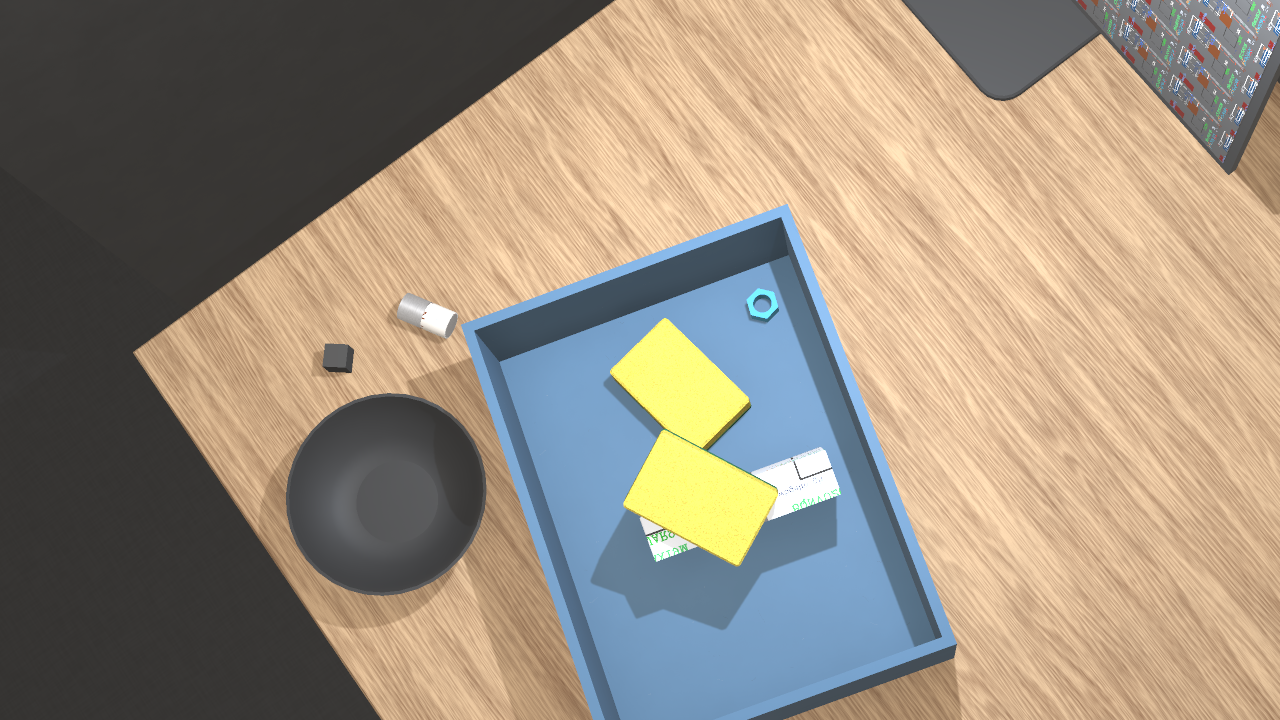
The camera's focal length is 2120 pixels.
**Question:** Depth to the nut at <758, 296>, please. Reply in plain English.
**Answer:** In this image, the depth of the nut at <758, 296> is roughly 1.91 m.

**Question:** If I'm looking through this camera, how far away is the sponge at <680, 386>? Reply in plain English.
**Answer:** The range from the camera to the sponge at <680, 386> is 1.89 m.

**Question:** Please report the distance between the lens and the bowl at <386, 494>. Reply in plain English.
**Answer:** Relative to the camera, the bowl at <386, 494> sits at a depth of 1.92 m.

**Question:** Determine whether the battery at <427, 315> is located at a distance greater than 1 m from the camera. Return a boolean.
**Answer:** True

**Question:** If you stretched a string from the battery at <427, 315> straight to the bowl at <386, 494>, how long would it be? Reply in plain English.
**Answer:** Measured in 3D, the distance from the battery at <427, 315> to the bowl at <386, 494> is 0.17 m.

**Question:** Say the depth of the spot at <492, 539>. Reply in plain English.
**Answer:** The camera is separated from the spot at <492, 539> by 1.91 m.

